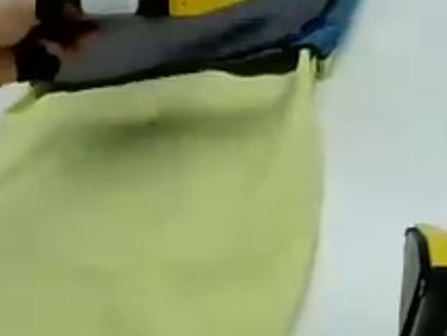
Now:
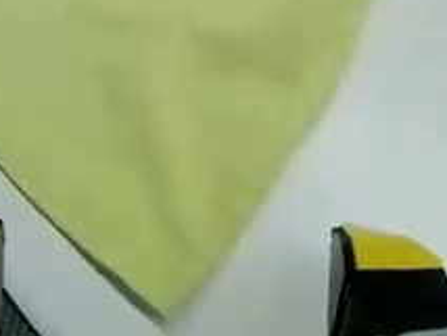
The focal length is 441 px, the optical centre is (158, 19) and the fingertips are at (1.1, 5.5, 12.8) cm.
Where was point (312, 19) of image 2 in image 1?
[271, 219]
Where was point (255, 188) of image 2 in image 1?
out of view
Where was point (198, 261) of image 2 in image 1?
out of view
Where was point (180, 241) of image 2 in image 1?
out of view
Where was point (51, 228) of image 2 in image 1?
out of view
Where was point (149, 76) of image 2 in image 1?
[147, 314]
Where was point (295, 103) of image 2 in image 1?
[277, 296]
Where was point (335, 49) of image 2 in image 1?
[301, 234]
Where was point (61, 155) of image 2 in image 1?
out of view
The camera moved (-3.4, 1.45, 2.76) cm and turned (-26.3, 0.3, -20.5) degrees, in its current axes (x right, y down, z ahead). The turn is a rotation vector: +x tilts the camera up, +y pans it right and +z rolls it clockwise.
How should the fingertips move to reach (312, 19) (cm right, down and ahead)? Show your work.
Match in image 1: (271, 219)
Lens distortion: large, but it mostly cancels out here
With the camera's turn undone = (271, 219) rotated by (26.3, -0.3, 20.5) degrees = (222, 31)
Disparity in x = 222 − 312 = -90 px
Pixels from centre = 222 − 158 = 64 px
Depth = (focal length × move right − pixels from centre × move ahead) ÷ disparity = (441 × (-3.4) − 64 × 2.76) ÷ (-90) = (-1499.4 − 176.64) ÷ (-90) = -1676.04 ÷ (-90) = 18.6 cm
Right of the camera ≈ 6.8 cm
Down from the camera ≈ 0.0 cm
Offset = (right, down, depth) − fingertips = (6.8, 0.0, 18.6) − (1.1, 5.5, 12.8) = (5.7, -5.5, 5.8) cm
Would the fingertips close on that exact spot? no
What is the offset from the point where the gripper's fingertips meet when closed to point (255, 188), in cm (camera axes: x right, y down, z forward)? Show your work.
Match in image 1: out of view, so can't triangulate
Estimated depth ≈ 14.0 cm
Right of the camera ≈ 3.3 cm
Down from the camera ≈ 5.8 cm
Offset = (right, down, depth) − fingertips = (3.3, 5.8, 14.0) − (1.1, 5.5, 12.8) = (2.2, 0.3, 1.2) cm
Would the fingertips close on that exact spot? maybe
